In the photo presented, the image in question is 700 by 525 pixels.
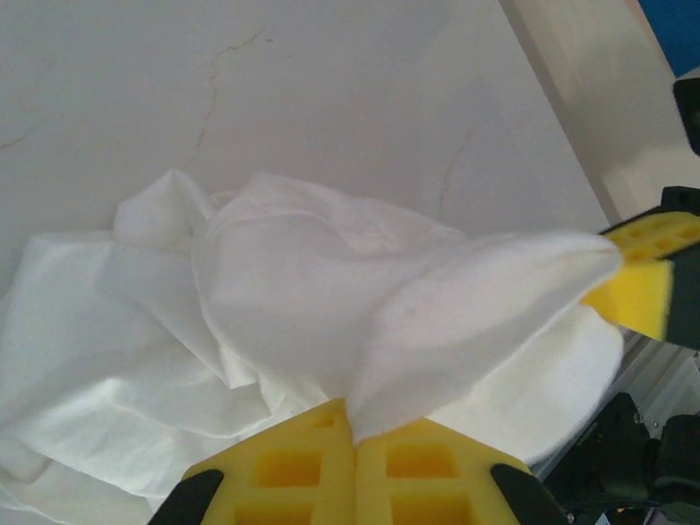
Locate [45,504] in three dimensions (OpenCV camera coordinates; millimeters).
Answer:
(-180, 143, 251)

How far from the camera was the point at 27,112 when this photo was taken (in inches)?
11.67

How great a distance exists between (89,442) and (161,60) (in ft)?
0.957

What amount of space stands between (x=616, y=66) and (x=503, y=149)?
23.0cm

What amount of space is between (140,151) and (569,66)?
24.45 inches

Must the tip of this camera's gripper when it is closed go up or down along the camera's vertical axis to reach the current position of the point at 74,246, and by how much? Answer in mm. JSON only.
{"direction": "up", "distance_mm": 45}

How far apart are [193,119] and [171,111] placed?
0.018 m

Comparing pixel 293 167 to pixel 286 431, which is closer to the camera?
pixel 286 431

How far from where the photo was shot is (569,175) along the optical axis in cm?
60.1

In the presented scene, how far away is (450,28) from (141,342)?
0.516 metres

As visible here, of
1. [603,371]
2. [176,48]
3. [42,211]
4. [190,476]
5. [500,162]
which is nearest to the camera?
[190,476]

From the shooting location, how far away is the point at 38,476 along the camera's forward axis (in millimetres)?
252

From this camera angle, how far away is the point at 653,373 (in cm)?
58.0

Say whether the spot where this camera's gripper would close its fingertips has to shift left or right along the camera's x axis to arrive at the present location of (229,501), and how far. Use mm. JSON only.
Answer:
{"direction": "left", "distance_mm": 18}

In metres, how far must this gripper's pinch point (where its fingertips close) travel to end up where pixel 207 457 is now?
0.242

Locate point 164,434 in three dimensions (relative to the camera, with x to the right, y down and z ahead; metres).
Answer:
(-0.124, 0.115, 0.284)

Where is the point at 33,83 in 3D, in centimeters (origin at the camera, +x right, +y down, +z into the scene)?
(-22.5, -12.7, 30.3)

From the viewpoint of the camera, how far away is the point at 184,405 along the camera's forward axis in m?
0.270

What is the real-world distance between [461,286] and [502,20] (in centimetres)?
64.1

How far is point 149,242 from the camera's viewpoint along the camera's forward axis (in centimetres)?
31.3

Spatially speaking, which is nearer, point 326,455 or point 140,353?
point 326,455

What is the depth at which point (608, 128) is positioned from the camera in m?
0.633

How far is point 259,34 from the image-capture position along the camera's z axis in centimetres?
40.6

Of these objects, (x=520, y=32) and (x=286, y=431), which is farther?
(x=520, y=32)

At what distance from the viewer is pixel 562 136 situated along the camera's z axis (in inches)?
24.35

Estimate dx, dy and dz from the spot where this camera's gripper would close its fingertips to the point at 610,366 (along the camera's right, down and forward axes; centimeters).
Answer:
(10.6, 0.8, 8.2)

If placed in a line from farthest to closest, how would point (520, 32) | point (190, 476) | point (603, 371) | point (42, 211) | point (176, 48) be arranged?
point (520, 32) > point (176, 48) > point (42, 211) > point (603, 371) > point (190, 476)
